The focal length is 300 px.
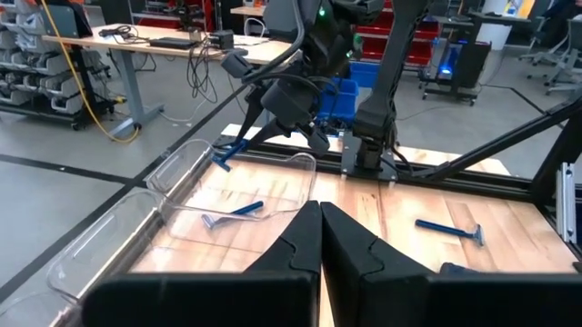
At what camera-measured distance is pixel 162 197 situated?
48.0 cm

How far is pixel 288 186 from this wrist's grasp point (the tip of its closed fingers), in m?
0.528

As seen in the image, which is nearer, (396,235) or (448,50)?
(396,235)

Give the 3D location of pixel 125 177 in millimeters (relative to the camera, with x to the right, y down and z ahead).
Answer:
(-1143, 79, 1997)

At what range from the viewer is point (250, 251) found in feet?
1.584

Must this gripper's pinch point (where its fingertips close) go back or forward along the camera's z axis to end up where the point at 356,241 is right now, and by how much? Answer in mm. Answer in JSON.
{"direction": "back", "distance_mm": 36}

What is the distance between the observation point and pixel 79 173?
78.57 inches

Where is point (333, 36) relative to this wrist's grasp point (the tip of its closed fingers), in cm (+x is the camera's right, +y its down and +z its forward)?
(3.5, -16.6, 22.4)

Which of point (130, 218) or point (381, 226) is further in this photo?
point (381, 226)

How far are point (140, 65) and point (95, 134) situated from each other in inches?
69.15

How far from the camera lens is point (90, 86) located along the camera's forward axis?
8.188 feet

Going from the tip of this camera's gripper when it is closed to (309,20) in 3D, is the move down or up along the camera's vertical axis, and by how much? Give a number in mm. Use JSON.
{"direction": "up", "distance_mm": 165}

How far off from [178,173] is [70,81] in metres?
2.484

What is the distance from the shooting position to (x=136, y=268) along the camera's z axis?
0.440 m

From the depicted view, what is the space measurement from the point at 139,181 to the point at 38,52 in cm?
127.8

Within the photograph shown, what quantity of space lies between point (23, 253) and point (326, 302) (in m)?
1.742

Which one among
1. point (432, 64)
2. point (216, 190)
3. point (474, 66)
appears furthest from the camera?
point (432, 64)

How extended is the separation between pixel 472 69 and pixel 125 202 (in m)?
4.098

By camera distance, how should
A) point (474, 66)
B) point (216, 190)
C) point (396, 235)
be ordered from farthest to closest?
point (474, 66), point (216, 190), point (396, 235)

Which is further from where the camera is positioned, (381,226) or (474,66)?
(474,66)

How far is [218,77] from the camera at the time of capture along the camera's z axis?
143.80 inches

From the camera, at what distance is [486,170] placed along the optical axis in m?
0.720

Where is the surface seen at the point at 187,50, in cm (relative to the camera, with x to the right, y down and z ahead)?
(-69.1, -75.7, 191.4)

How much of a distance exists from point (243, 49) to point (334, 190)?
1645 mm

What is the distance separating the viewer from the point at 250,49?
2.029 meters

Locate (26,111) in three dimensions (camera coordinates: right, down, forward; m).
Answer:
(-2.223, -0.457, 2.427)

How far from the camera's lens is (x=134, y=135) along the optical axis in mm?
2468
